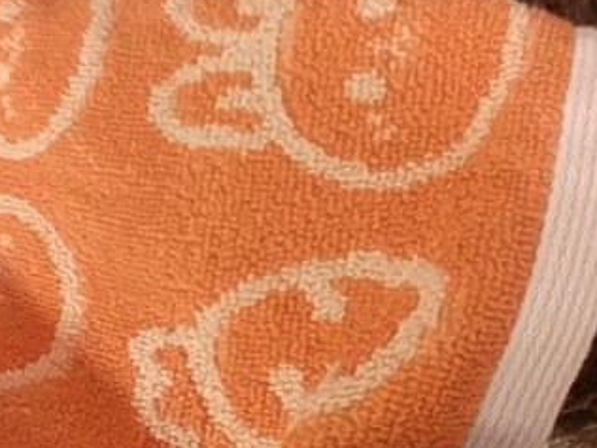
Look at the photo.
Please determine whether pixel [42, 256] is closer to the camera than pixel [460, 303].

No.

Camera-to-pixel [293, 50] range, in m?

0.118

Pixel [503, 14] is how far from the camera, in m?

0.106

